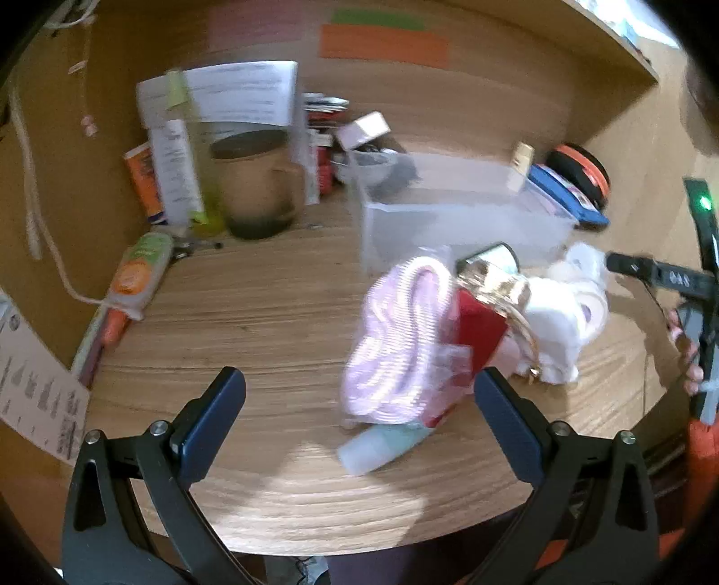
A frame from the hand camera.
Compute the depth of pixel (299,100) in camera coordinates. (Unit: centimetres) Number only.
24.7
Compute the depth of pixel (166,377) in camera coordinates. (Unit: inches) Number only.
6.9
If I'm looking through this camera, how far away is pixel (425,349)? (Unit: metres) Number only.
0.128
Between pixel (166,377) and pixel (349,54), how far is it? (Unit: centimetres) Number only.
47.8
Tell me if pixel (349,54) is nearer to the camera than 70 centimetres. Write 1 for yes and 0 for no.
1
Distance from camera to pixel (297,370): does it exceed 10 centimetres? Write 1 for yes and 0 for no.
1
